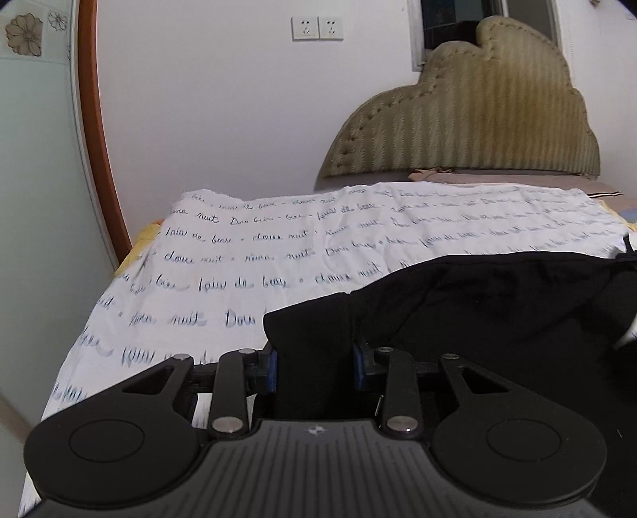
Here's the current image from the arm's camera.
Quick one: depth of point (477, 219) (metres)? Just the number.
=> 0.527
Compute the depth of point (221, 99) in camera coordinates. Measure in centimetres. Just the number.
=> 81.8
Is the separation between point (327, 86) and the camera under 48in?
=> yes
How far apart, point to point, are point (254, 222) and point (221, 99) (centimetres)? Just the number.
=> 57.3
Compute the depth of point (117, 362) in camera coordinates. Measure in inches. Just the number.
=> 9.3
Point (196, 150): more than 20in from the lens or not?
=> yes
